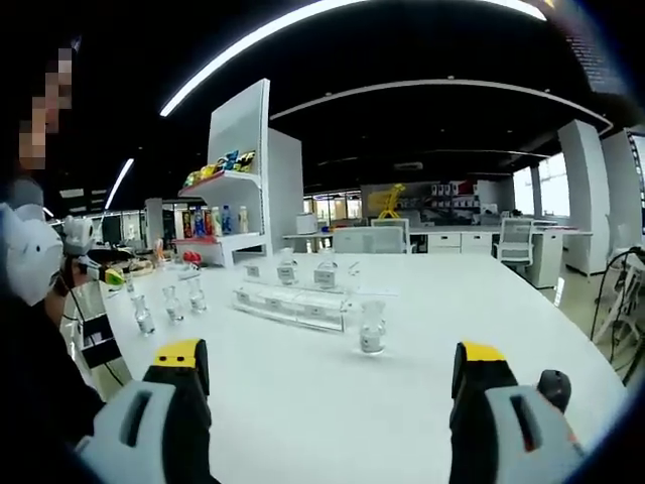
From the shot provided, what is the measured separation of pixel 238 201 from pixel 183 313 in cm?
104.1

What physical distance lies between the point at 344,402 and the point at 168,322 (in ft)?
1.627

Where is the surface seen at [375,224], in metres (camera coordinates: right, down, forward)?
(0.525, -0.218, 2.479)

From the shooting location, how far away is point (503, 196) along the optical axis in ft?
12.488

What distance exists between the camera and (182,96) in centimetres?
157.7

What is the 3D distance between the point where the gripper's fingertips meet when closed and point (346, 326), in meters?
0.327

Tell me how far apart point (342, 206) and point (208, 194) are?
4.266m

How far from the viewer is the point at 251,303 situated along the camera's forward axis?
51.4cm

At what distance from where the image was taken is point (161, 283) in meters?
0.758

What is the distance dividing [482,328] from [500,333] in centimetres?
4.5

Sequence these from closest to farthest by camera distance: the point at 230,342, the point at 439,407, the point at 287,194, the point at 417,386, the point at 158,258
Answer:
the point at 439,407, the point at 417,386, the point at 230,342, the point at 158,258, the point at 287,194

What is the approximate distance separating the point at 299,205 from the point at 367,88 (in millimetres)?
2359

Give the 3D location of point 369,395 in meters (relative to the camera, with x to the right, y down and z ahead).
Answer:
(0.051, 0.205, 0.227)

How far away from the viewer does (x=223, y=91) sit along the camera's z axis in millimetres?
2062

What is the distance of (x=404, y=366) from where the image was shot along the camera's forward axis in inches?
10.97

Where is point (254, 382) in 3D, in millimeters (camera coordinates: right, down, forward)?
(-116, 212, 257)

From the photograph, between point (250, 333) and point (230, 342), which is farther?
point (250, 333)

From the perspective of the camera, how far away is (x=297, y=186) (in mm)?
3853

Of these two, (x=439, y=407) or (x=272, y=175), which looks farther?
(x=272, y=175)

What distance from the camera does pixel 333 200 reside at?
18.123ft

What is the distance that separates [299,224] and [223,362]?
2843mm

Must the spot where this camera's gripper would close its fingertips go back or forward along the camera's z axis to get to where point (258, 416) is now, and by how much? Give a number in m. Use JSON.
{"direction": "forward", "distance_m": 0.062}

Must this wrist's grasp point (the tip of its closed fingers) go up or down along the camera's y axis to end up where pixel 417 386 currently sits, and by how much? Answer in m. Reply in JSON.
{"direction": "down", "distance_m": 0.144}

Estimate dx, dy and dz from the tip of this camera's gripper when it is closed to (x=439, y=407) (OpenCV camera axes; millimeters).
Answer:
(124, 150, 51)

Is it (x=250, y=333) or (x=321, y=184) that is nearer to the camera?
(x=250, y=333)

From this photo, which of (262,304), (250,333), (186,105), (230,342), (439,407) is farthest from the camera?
(186,105)

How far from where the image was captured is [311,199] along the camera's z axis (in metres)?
5.707
